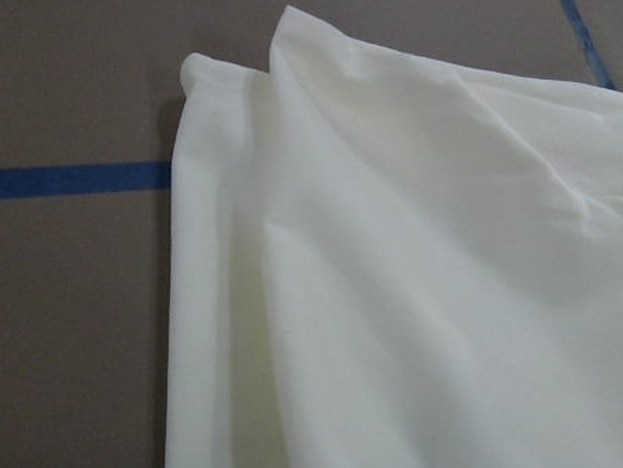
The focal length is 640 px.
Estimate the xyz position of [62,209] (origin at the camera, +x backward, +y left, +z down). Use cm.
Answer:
(-19.5, 7.6, -0.8)

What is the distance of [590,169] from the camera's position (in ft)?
0.883

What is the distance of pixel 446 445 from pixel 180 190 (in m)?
0.116

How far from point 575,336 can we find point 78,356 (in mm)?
174

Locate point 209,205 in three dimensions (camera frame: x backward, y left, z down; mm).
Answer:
(-208, 33, -9)

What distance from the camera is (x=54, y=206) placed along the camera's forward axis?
0.195 metres

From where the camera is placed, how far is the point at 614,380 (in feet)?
0.779

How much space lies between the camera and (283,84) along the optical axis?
0.744 feet

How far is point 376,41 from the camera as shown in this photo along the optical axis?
26.8cm

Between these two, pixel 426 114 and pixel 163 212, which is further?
pixel 426 114

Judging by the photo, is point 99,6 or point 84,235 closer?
point 84,235

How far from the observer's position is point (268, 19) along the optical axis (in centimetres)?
25.2

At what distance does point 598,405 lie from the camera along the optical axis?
0.757 ft

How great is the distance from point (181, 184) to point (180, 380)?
0.204ft

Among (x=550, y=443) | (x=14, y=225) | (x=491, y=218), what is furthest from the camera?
(x=491, y=218)

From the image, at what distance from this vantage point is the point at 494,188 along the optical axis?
0.800ft

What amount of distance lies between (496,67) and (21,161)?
0.203 metres

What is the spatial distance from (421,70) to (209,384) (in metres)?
0.141

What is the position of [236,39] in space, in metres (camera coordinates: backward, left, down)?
(-0.243, 0.029, -0.075)

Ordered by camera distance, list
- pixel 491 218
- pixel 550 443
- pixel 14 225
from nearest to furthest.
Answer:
pixel 14 225 → pixel 550 443 → pixel 491 218

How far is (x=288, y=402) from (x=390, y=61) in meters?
0.133

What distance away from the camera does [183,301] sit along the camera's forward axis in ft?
0.636

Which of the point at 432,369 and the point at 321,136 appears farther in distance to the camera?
the point at 321,136
